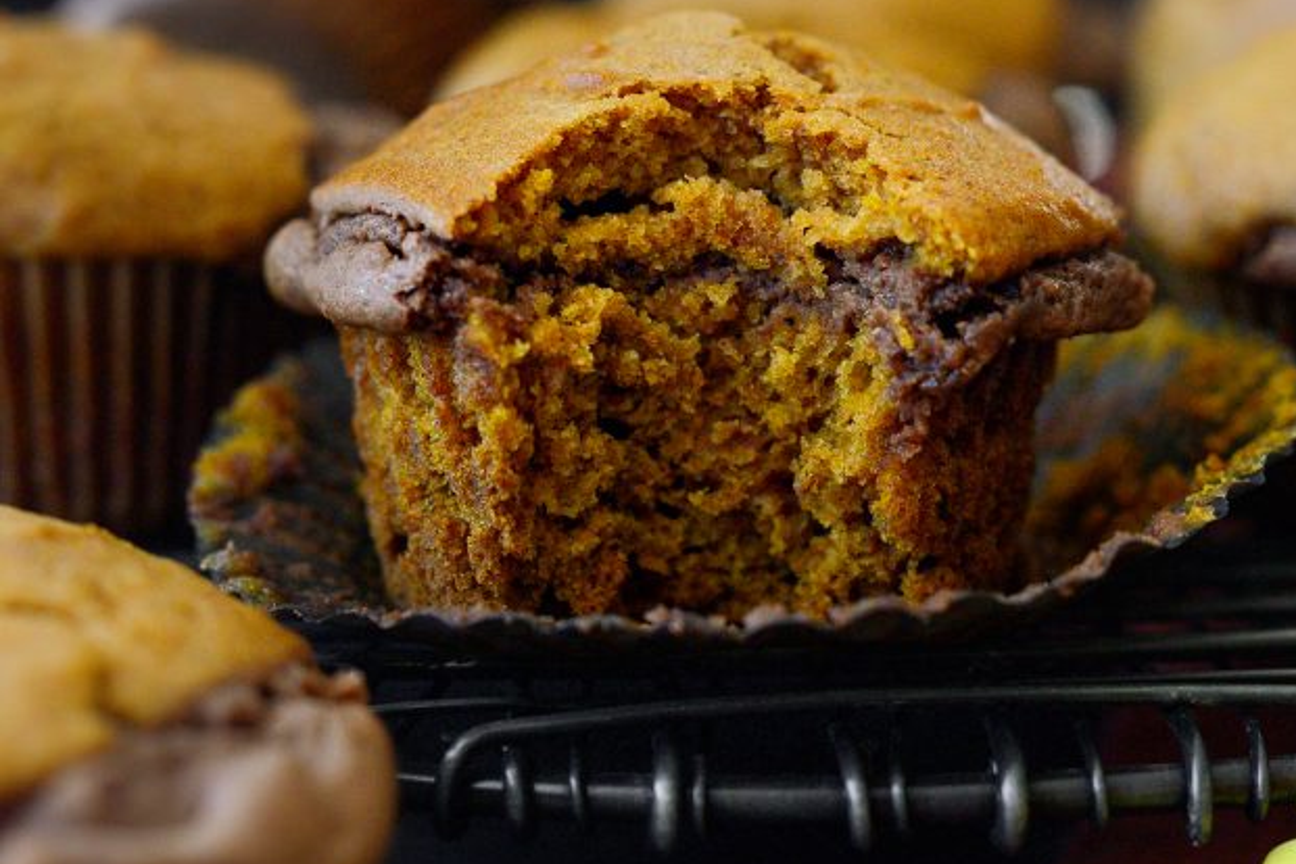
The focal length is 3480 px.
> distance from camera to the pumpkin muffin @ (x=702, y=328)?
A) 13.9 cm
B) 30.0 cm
B)
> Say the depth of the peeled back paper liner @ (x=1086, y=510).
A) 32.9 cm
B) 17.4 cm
A)
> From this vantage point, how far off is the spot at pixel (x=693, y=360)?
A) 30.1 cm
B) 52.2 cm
A)
